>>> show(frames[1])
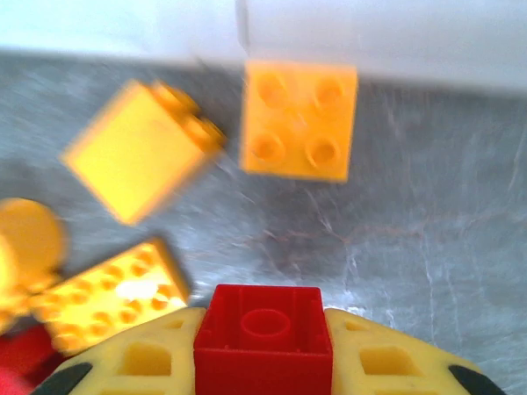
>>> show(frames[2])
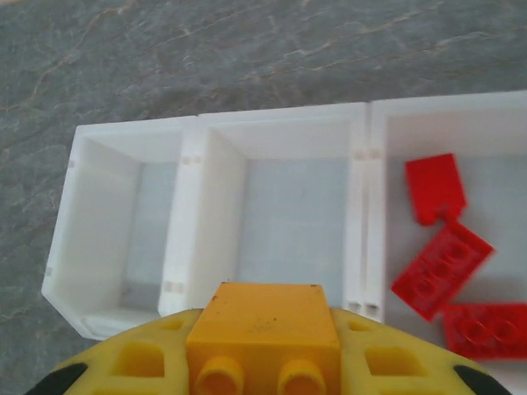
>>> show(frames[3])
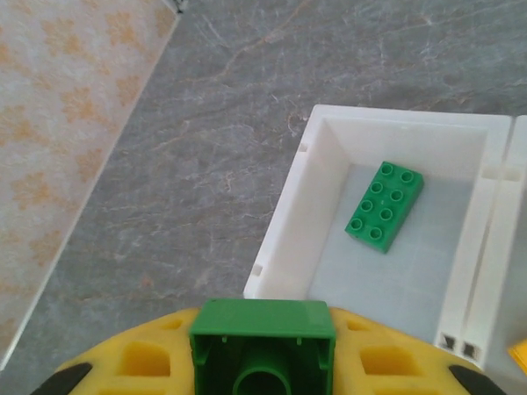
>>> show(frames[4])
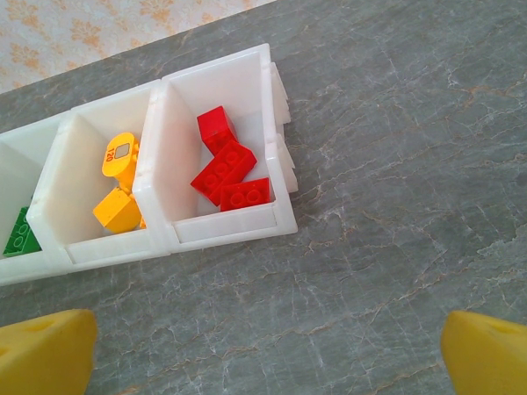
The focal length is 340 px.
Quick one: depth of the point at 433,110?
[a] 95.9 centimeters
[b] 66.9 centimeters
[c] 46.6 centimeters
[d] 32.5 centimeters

d

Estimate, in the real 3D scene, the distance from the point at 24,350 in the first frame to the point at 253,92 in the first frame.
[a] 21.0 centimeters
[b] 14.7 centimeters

b

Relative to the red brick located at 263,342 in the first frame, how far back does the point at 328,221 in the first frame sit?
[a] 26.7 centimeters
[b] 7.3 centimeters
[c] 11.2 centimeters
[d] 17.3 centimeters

b

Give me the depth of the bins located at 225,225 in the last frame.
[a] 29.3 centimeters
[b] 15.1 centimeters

a

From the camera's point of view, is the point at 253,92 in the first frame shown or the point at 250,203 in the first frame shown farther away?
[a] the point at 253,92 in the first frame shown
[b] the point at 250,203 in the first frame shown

b

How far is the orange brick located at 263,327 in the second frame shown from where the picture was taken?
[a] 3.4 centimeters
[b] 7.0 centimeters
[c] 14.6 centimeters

b

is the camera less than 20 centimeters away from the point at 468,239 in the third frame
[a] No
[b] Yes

b

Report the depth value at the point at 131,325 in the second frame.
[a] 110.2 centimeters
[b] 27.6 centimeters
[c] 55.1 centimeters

b

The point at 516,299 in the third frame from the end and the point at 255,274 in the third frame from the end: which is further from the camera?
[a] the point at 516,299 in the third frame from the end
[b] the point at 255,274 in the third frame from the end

b

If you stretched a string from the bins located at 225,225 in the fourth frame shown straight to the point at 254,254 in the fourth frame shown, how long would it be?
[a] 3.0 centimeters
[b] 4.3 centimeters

b

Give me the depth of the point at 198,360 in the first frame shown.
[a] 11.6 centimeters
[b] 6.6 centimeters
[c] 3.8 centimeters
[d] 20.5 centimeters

b

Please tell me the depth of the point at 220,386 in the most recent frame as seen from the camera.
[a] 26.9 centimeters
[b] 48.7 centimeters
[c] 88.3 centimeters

a

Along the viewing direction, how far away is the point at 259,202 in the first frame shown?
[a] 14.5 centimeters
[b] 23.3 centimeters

a

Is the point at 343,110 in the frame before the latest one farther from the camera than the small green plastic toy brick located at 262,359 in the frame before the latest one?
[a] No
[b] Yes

b

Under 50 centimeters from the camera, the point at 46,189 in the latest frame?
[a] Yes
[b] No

a

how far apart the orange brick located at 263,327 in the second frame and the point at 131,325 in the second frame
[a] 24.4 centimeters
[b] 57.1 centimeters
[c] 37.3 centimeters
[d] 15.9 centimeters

a

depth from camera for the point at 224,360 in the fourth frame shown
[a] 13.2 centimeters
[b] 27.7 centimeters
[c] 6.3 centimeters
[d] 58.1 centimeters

b

